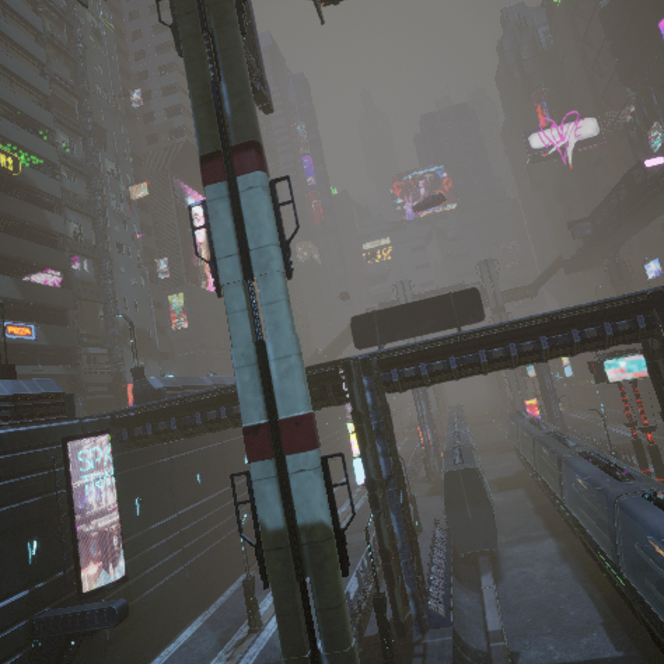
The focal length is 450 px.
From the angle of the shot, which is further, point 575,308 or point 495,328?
point 495,328

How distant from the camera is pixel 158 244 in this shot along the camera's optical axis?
185 feet

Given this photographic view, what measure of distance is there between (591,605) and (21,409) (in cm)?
2626

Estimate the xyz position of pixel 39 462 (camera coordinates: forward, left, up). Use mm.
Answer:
(19771, 11769, -5309)

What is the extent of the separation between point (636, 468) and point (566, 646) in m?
22.2

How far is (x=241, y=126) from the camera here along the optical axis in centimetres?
1504

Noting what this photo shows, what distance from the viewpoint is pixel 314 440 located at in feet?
44.6

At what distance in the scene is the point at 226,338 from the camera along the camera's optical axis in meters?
61.8

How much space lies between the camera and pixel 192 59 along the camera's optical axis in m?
15.8

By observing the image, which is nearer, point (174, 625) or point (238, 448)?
point (174, 625)

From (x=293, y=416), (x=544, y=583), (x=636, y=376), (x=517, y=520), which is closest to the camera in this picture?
(x=293, y=416)

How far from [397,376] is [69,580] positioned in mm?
15905

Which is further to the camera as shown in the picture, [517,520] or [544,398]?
[544,398]

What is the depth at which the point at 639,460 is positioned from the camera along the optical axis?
26.8 metres

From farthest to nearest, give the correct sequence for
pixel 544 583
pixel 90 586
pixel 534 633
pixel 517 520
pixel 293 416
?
pixel 517 520, pixel 544 583, pixel 90 586, pixel 534 633, pixel 293 416

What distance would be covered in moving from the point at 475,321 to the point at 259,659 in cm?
1931

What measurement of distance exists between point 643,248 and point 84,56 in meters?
84.6

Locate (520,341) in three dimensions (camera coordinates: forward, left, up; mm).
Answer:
(19396, -8525, -398)

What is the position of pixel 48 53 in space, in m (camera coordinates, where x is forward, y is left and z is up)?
(44.41, 26.42, 26.29)

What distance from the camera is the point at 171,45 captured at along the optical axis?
194ft

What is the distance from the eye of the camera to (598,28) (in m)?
71.9

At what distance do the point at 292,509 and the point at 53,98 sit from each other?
4815cm

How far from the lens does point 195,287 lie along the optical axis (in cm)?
5708
